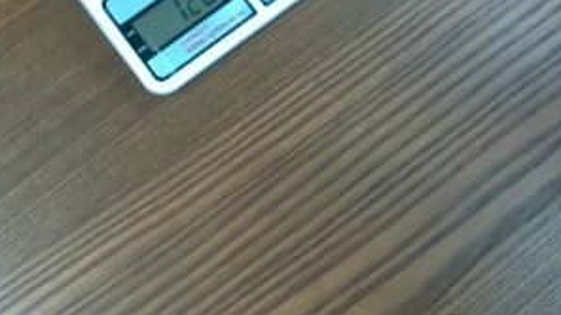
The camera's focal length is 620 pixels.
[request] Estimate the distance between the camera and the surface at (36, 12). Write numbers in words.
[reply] Thirty-three centimetres.
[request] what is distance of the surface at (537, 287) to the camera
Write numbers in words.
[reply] Thirty-seven centimetres.
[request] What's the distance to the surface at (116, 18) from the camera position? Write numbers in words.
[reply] Thirty-two centimetres.
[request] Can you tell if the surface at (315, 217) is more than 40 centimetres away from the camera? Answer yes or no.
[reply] No.
